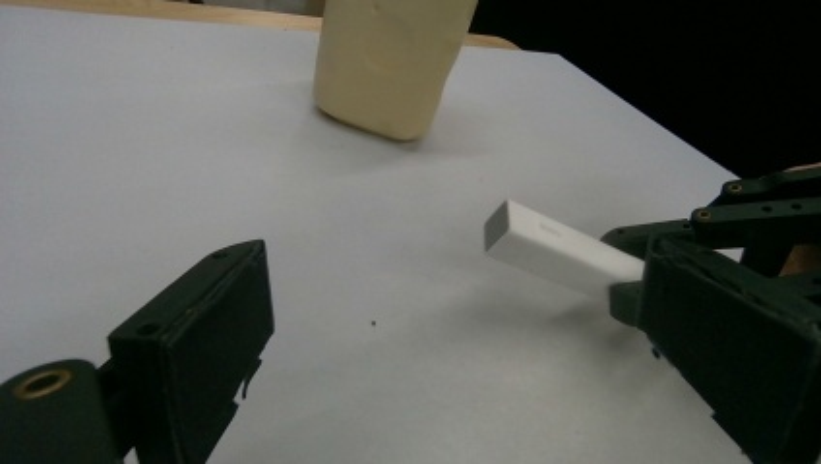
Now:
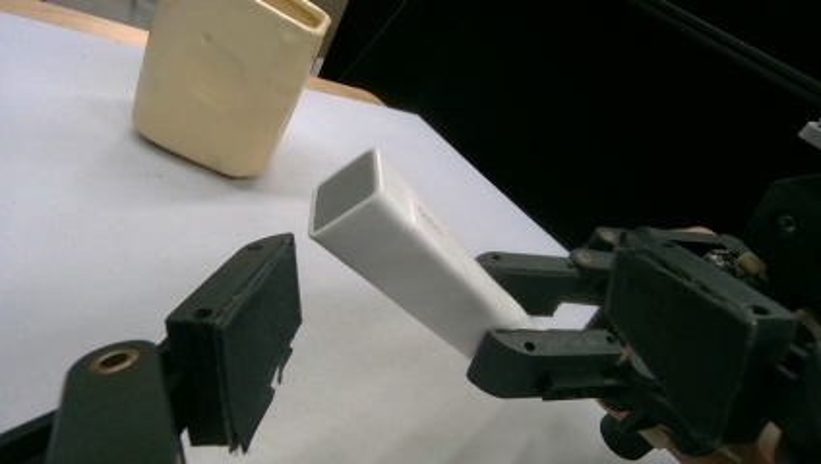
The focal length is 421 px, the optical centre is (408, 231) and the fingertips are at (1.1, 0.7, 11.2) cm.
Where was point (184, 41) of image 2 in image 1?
[356, 14]
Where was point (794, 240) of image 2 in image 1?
out of view
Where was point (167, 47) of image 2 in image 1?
[341, 23]
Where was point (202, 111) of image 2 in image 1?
[373, 80]
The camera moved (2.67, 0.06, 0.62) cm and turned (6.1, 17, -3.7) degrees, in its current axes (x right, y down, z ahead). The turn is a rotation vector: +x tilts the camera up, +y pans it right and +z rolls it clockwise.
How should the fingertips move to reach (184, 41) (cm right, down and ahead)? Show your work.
Same point in image 1: (356, 14)
Lens distortion: small
Without the rotation = (356, 14) rotated by (-6.1, -17, 3.7) degrees = (240, 47)
Disparity in x = 240 − 184 = 56 px
Pixels from centre = 240 − 408 = -168 px
Depth = (focal length × move right − pixels from centre × move ahead) / disparity = (421 × 2.67 − (-168) × 0.62) / 56 = (1124.07 − (-104.16)) / 56 = 1228.23 / 56 = 21.9 cm
Right of the camera ≈ -11.8 cm
Down from the camera ≈ -10.0 cm
Offset = (right, down, depth) − fingertips = (-11.8, -10.0, 21.9) − (1.1, 0.7, 11.2) = (-12.9, -10.7, 10.7) cm
Is that point where the fingertips would close? no
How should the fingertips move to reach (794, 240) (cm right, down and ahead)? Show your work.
Same point in image 1: out of view, so can't triangulate
Depth by eye ≈ 14.3 cm
Right of the camera ≈ 13.3 cm
Down from the camera ≈ 0.3 cm
Offset = (right, down, depth) − fingertips = (13.3, 0.3, 14.3) − (1.1, 0.7, 11.2) = (12.2, -0.4, 3.1) cm
Is that point where the fingertips would close? no
